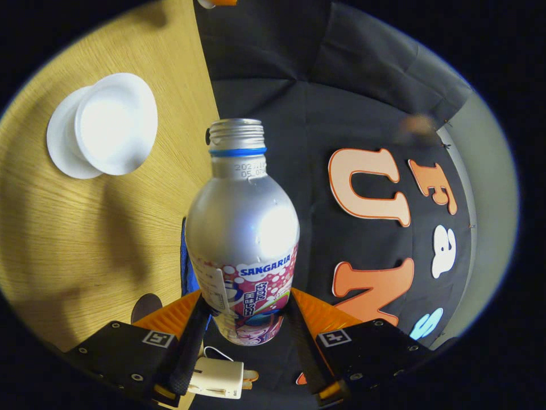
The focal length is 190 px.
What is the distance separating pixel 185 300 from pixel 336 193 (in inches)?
21.32

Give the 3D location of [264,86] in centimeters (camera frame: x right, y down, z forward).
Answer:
(-1.4, -64.2, 70.4)

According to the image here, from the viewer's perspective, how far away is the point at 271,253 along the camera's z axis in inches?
3.00

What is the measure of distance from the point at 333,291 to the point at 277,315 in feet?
1.404

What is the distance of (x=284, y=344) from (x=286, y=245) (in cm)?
55.0

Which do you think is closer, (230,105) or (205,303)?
(205,303)

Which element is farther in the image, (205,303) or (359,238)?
(359,238)

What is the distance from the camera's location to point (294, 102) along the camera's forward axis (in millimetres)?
707

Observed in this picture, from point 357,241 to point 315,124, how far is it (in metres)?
0.522

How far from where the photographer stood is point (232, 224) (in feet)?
0.236

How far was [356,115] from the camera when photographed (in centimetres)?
69.5

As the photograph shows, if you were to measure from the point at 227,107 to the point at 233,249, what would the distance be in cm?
86.1

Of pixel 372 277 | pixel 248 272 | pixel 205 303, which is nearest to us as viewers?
pixel 248 272

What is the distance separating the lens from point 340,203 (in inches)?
21.45

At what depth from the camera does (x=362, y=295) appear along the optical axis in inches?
17.11

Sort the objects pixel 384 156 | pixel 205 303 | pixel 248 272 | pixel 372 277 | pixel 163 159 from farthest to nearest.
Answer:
pixel 384 156 → pixel 372 277 → pixel 163 159 → pixel 205 303 → pixel 248 272

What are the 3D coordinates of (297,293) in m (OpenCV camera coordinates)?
(0.021, 0.076, 0.124)

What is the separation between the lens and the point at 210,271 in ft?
0.247

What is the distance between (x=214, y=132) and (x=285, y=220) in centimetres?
5.7

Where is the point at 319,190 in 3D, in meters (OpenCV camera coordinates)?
(0.150, -0.052, 0.565)

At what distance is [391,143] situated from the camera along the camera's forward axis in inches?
26.15

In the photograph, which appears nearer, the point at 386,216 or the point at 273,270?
the point at 273,270

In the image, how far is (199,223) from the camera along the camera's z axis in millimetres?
75
